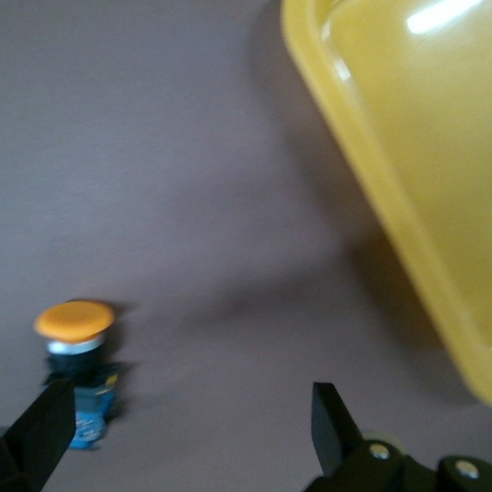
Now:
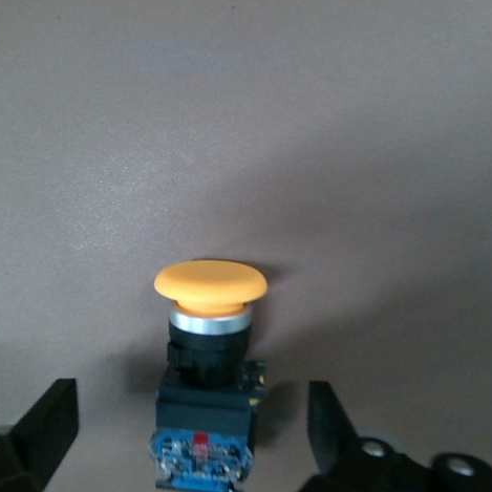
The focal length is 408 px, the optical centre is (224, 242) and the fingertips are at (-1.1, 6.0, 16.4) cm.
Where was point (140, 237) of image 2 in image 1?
[33, 285]
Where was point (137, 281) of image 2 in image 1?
[32, 314]
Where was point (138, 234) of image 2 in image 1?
[33, 282]
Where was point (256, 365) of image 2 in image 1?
[109, 368]
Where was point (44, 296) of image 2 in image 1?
out of view
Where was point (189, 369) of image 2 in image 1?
[62, 373]
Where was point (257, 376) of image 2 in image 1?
[109, 375]
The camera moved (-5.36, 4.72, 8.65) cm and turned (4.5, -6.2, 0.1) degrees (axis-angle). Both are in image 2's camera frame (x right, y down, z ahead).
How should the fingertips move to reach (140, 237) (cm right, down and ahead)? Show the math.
Same point in image 1: (33, 285)
Lens distortion: small
With the camera's turn undone = (33, 285) rotated by (-4.5, 6.2, -0.1) degrees = (83, 315)
Disparity in y = 315 - 237 = 78 px
Pixels from centre = 315 - 242 = 73 px
Depth = (focal length × move down - pixels from centre × move ahead) / disparity = (408 × 4.72 - 73 × 8.65) / 78 = (1925.76 - 631.45) / 78 = 1294.31 / 78 = 16.6 cm
Right of the camera = (x - centre x) × depth / focal length = (140 - 224) × 16.6 / 408 = -3.4 cm
Down from the camera = (y - centre y) × depth / focal length = (237 - 242) × 16.6 / 408 = -0.2 cm
Offset = (right, down, depth) - fingertips = (-3.4, -0.2, 16.6) - (-1.1, 6.0, 16.4) = (-2.3, -6.2, 0.2) cm
Between the fingers? no
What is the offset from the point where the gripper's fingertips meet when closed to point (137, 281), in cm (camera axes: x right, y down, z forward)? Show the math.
Same point in image 1: (32, 314)
Lens distortion: small
With the camera's turn undone = (32, 314) rotated by (-4.5, 6.2, -0.1) degrees = (81, 344)
Disparity in y = 344 - 281 = 63 px
Pixels from centre = 344 - 242 = 102 px
Depth = (focal length × move down - pixels from centre × move ahead) / disparity = (408 × 4.72 - 102 × 8.65) / 63 = (1925.76 - 882.3) / 63 = 1043.46 / 63 = 16.6 cm
Right of the camera = (x - centre x) × depth / focal length = (137 - 224) × 16.6 / 408 = -3.5 cm
Down from the camera = (y - centre y) × depth / focal length = (281 - 242) × 16.6 / 408 = 1.6 cm
Offset = (right, down, depth) - fingertips = (-3.5, 1.6, 16.6) - (-1.1, 6.0, 16.4) = (-2.4, -4.4, 0.2) cm
Between the fingers? no
